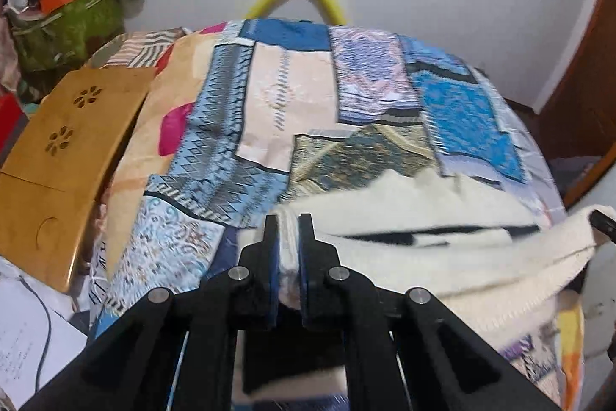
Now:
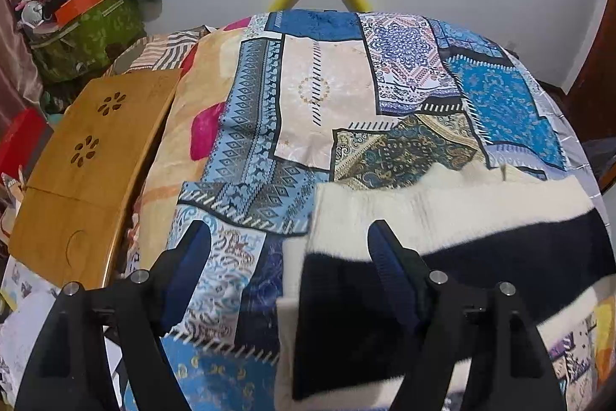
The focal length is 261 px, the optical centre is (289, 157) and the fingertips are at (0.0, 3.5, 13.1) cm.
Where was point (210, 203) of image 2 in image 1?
[173, 196]
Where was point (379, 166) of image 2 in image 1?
[334, 170]
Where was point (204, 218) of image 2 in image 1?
[167, 209]
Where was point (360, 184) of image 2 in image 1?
[315, 186]
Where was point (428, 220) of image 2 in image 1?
[374, 222]
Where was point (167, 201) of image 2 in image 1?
[134, 192]
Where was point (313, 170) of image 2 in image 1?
[272, 172]
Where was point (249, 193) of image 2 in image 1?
[211, 189]
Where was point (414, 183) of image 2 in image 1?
[366, 187]
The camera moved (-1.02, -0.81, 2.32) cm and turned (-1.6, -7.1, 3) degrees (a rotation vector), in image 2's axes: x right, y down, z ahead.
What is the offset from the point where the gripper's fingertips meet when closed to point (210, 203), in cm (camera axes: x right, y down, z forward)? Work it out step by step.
In image 1: (173, 196)
Lens distortion: too large to triangulate
Depth ≈ 28.5 cm
Right of the camera ≈ -9.0 cm
Down from the camera ≈ 5.2 cm
Offset = (right, down, depth) − fingertips = (-9.0, 5.2, 28.5) − (0.0, 3.5, 13.1) = (-9.0, 1.7, 15.4) cm
Between the fingers? no
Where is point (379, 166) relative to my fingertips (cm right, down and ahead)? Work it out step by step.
In image 1: (334, 170)
Lens distortion: too large to triangulate
Depth ≈ 32.7 cm
Right of the camera ≈ 11.8 cm
Down from the camera ≈ 1.1 cm
Offset = (right, down, depth) − fingertips = (11.8, 1.1, 32.7) − (0.0, 3.5, 13.1) = (11.8, -2.4, 19.6) cm
Between the fingers? no
